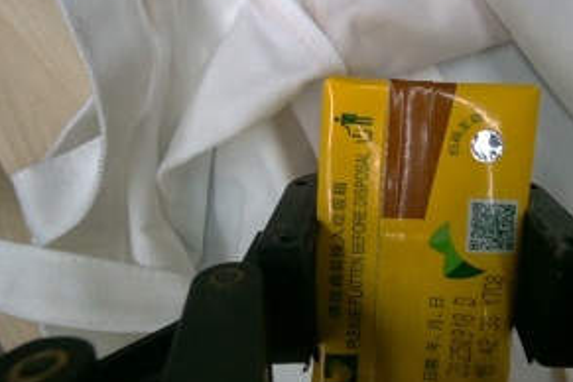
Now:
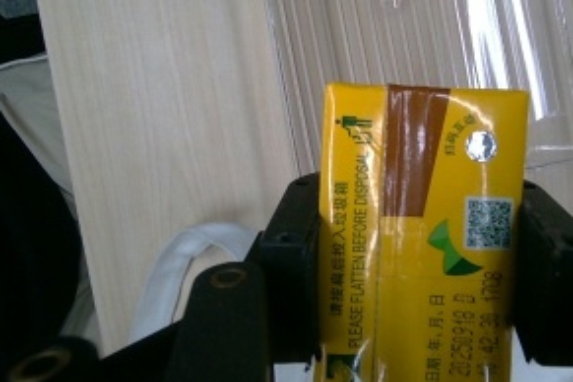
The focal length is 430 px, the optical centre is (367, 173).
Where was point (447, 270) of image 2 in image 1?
moved
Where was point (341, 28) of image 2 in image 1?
out of view
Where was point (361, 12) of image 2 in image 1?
out of view
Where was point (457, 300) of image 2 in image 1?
moved
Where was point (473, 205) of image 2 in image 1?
moved
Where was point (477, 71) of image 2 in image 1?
out of view
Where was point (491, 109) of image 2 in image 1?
moved
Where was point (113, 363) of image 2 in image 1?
on the gripper
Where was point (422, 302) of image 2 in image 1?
moved
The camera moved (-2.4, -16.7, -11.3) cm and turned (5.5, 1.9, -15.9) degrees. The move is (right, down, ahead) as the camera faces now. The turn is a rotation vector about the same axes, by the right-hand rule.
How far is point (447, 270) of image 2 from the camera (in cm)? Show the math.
In image 1: it moved, so can't triangulate
Estimated depth ≈ 8.2 cm
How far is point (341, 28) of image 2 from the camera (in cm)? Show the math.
In image 1: out of view, so can't triangulate
Estimated depth ≈ 29.8 cm
